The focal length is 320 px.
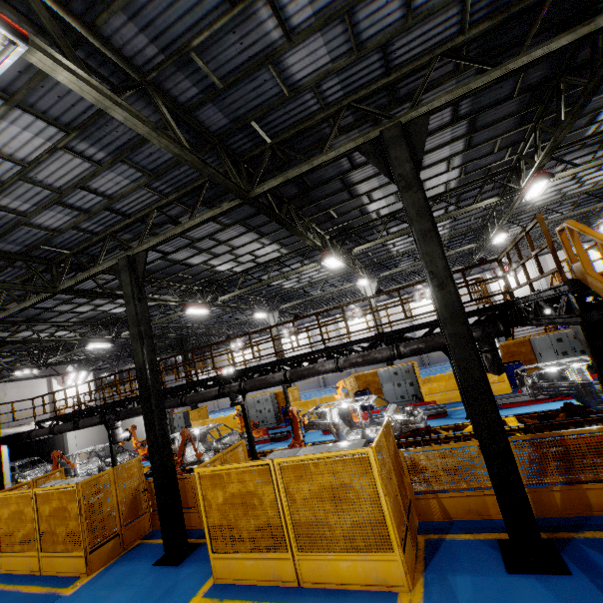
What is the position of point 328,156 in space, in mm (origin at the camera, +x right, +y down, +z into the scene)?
(592, -3163, 7061)

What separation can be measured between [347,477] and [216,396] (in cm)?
817

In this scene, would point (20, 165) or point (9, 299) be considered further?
point (9, 299)

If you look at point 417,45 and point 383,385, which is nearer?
point 417,45

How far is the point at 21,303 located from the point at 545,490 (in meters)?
15.7

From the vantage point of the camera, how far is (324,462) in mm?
5789

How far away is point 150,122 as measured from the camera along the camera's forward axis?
509 cm

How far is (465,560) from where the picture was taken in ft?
18.0

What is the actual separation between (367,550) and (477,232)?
815 inches

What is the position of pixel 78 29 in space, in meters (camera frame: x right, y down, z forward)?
(-3.04, -3.70, 4.35)

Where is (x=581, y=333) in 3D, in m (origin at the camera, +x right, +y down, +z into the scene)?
(4.96, 0.58, 5.77)

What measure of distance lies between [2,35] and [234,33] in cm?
317

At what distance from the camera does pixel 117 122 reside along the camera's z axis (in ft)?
20.1

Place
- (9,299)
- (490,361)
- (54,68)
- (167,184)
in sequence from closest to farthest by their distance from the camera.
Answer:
(54,68) → (167,184) → (490,361) → (9,299)

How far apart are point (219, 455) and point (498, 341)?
31611 millimetres

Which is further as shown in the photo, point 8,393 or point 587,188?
point 8,393

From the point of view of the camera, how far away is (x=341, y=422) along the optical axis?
13908mm

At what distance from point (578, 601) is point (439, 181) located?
11.8 meters

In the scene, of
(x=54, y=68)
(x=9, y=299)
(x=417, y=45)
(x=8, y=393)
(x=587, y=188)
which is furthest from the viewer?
(x=8, y=393)

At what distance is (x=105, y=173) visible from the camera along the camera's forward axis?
7342 mm

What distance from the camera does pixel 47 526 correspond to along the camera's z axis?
28.1 feet

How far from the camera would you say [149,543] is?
883 cm

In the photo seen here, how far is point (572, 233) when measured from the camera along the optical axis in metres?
5.60
